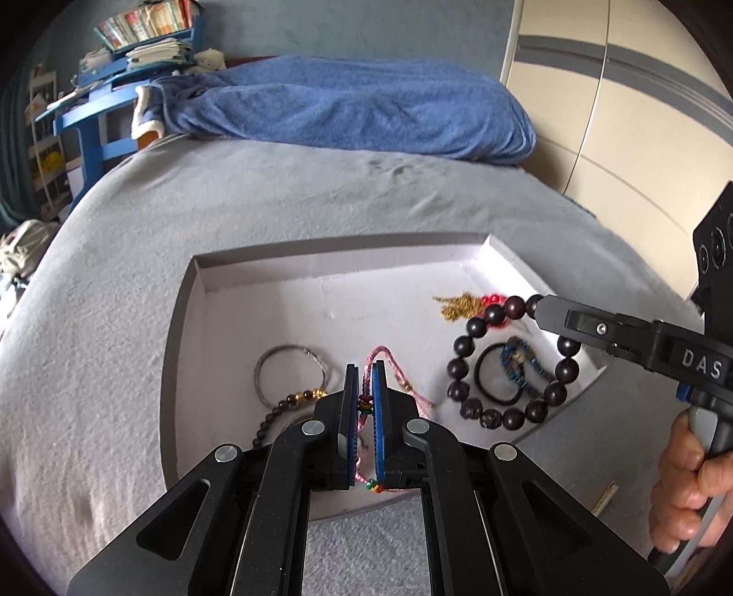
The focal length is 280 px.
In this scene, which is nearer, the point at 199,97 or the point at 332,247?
the point at 332,247

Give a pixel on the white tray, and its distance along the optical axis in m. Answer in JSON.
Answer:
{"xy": [321, 275], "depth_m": 0.240}

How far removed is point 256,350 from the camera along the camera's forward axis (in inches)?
6.96

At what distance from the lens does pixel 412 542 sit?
10.2 cm

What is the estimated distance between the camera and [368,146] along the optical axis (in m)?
0.751

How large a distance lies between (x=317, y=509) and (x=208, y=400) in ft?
0.291

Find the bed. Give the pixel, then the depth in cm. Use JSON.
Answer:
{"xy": [229, 206], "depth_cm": 33.1}

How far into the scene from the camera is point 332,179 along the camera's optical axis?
1.455 feet

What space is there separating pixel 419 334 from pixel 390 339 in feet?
0.079

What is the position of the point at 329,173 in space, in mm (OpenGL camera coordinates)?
(-67, 232, -465)

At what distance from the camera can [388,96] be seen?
749 mm

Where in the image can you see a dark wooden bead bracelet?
(513,362)

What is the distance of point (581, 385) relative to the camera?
182mm

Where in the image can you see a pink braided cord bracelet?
(367, 404)

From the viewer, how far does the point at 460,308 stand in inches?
9.10

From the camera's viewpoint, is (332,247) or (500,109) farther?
(500,109)

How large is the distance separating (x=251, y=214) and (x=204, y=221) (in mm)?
63

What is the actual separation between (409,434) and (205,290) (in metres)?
0.200

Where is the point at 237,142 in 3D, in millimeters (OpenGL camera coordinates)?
(-363, 449, -637)

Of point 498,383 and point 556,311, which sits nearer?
point 556,311

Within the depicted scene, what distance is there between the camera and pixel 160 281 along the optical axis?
21.0 cm
